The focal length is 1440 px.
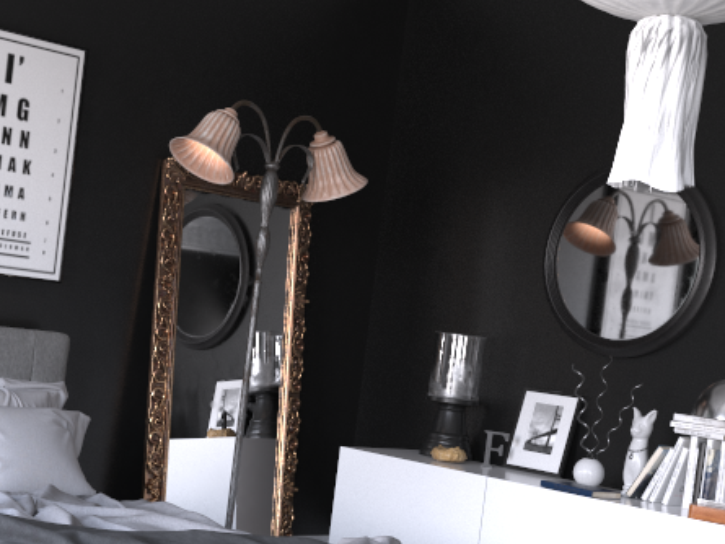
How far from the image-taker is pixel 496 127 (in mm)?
7600

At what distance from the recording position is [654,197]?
687cm

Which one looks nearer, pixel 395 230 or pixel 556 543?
pixel 556 543

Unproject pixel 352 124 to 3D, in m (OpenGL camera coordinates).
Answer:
(-0.06, 0.79, -7.87)

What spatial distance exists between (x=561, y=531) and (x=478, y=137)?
91.0 inches

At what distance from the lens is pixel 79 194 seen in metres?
6.62

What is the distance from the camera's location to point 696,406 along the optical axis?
19.3ft

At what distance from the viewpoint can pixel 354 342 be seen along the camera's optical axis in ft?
26.2

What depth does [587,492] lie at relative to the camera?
20.3 feet

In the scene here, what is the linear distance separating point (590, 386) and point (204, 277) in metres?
1.92

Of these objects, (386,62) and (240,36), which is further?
(386,62)

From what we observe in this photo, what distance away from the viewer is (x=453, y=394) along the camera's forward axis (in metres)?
7.23

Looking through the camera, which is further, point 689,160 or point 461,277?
point 461,277

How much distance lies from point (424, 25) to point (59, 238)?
8.43ft

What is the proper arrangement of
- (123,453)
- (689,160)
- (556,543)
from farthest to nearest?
(123,453) → (556,543) → (689,160)

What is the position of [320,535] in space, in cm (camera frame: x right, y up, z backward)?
(-23, -144, -788)

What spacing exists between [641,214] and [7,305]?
9.64 feet

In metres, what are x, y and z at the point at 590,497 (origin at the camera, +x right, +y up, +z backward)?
(0.95, -0.95, -6.19)

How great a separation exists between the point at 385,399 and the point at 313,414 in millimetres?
408

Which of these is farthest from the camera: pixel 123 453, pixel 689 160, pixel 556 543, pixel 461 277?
pixel 461 277

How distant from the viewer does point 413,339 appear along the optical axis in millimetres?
7819

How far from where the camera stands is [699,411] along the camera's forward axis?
583 cm

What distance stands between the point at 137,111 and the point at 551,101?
2055mm
